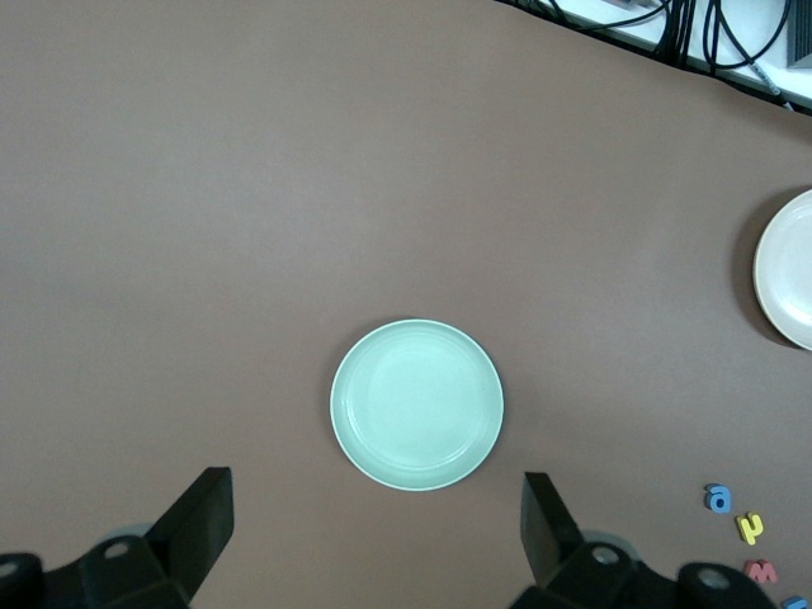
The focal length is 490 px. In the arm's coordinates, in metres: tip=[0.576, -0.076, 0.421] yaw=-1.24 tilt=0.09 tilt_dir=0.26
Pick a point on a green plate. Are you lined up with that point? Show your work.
Green plate: at (415, 400)
Where the gripper would land: (400, 361)
Error right in the picture ≈ 0.017 m
Error up in the picture ≈ -0.047 m
Picture right, in the arm's axes = (cos(yaw), sin(yaw)) = (cos(-1.24), sin(-1.24)) = (0.325, -0.946)
Picture up, in the arm's axes = (-sin(yaw), cos(yaw)) = (0.946, 0.325)
Move = error right × picture right + error up × picture up = 0.017 × (0.325, -0.946) + (-0.047) × (0.946, 0.325) = (-0.039, -0.031) m
New position = tip + move = (0.576, -0.076) + (-0.039, -0.031) = (0.537, -0.107) m
Distance to move = √((-0.039)² + (-0.031)²) = 0.050 m
Lined up (within 0.02 m)? 0.050 ≥ 0.02, so no
